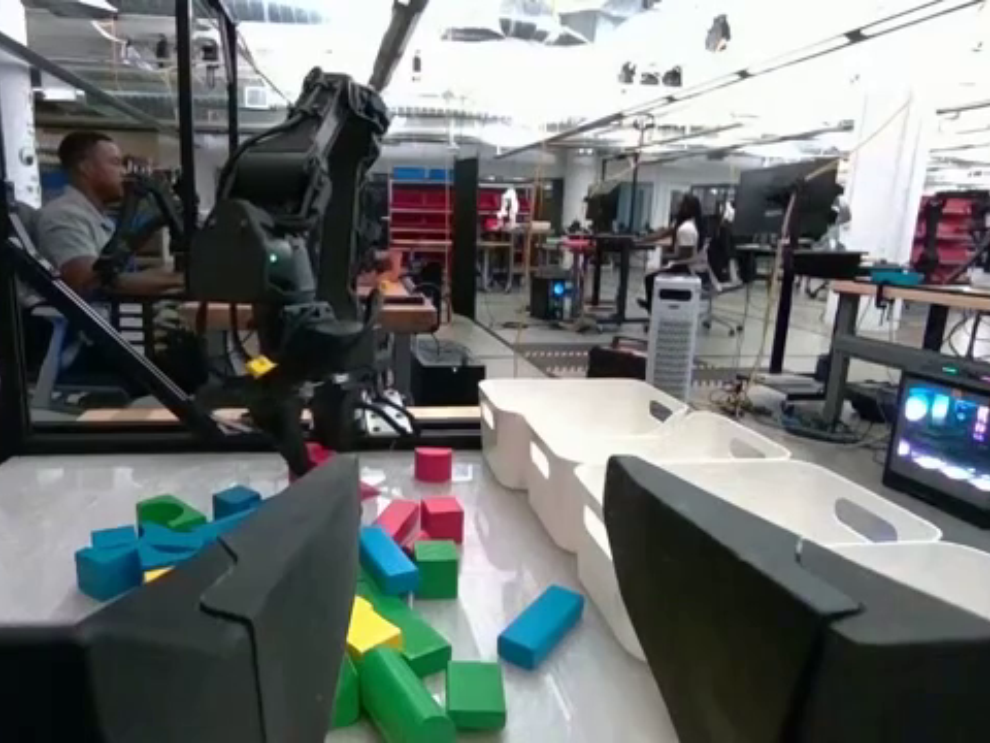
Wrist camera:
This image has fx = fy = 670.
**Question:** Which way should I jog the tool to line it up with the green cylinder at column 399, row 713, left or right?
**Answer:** left

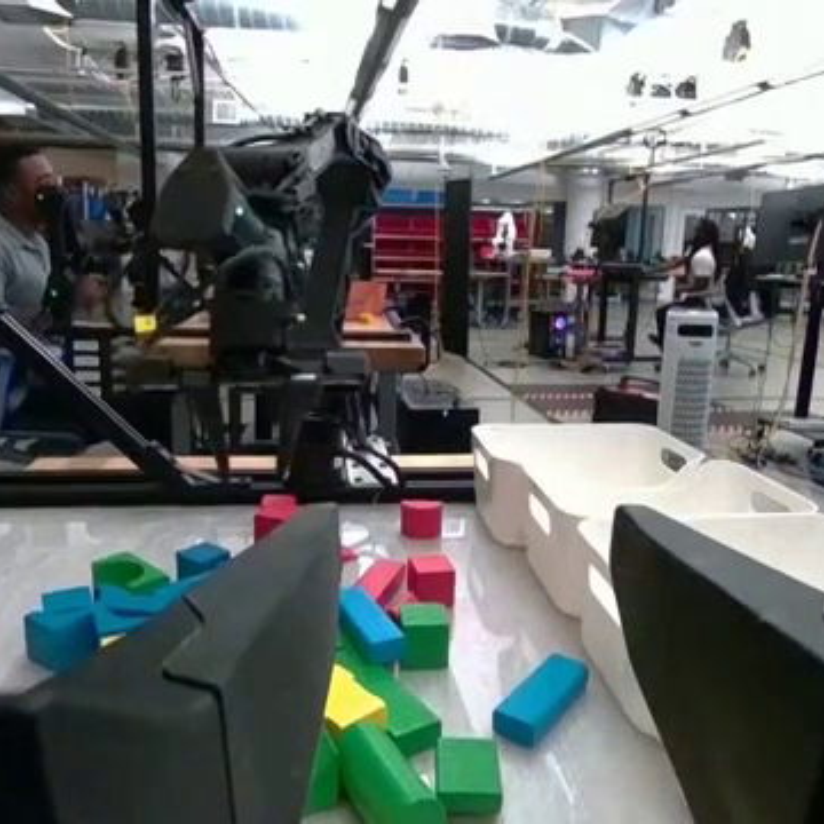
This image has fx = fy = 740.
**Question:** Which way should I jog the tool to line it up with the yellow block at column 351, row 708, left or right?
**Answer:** left

